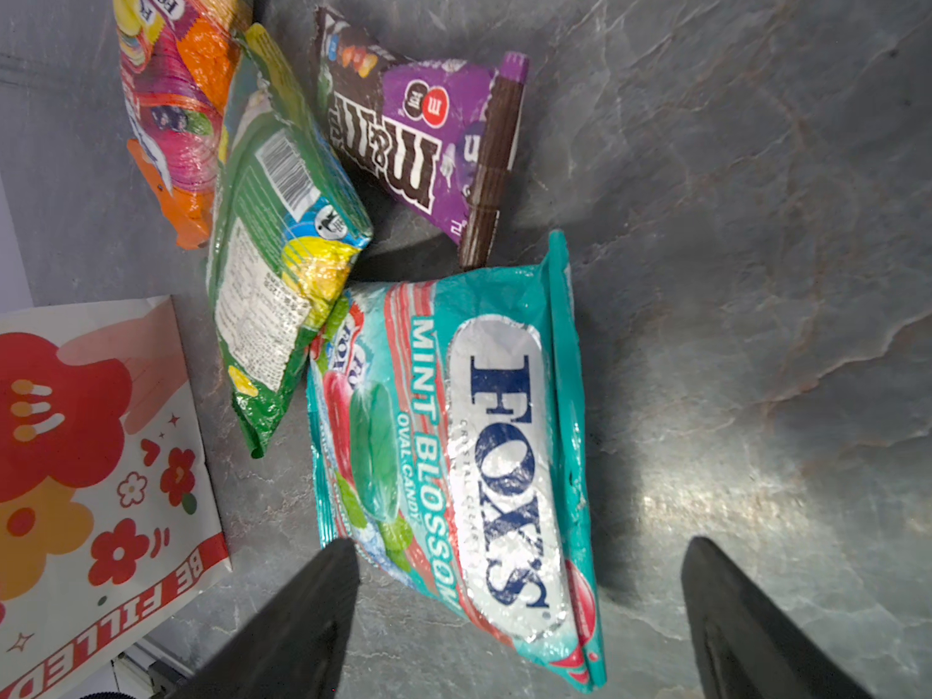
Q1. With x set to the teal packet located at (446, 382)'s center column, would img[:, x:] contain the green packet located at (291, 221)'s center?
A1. No

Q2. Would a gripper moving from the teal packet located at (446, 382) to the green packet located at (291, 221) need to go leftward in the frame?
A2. Yes

